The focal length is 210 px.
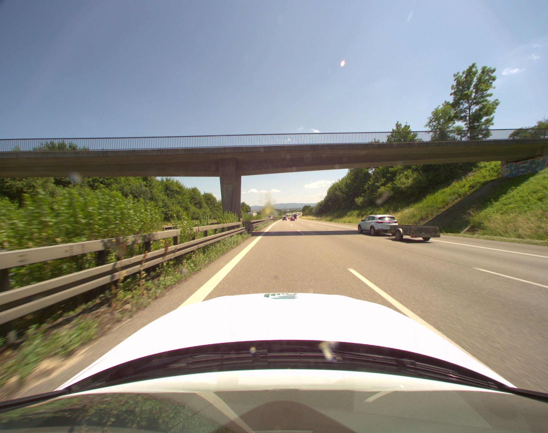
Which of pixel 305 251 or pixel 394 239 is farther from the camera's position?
pixel 394 239

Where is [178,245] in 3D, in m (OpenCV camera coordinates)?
(-3.12, 0.92, 6.44)

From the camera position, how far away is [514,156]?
20775 mm

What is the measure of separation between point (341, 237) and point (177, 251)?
1165 centimetres

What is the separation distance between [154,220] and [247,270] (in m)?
2.74

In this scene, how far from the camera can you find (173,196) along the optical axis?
5219 cm

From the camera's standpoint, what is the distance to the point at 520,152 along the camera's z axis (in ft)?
67.3

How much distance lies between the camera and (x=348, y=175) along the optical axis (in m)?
72.8

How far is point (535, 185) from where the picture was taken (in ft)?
56.0

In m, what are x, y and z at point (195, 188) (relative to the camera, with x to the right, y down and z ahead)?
(-27.56, -8.64, 68.24)

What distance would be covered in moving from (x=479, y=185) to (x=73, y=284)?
34502 mm

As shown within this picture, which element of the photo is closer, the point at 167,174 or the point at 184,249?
the point at 184,249

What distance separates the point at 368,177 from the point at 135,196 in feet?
182

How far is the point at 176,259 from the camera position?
6.36m

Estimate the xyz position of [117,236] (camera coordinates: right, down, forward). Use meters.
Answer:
(-3.21, 0.42, 4.10)

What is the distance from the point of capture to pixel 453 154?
1992 centimetres

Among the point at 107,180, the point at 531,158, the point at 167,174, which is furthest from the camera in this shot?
the point at 107,180

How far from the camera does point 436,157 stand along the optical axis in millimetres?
19728

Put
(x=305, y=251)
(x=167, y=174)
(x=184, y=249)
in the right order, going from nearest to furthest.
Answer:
(x=184, y=249), (x=305, y=251), (x=167, y=174)

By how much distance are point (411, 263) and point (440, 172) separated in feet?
109

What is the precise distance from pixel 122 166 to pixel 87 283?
1805 cm

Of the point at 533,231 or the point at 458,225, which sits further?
the point at 458,225

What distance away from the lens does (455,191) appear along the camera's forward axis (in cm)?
2584
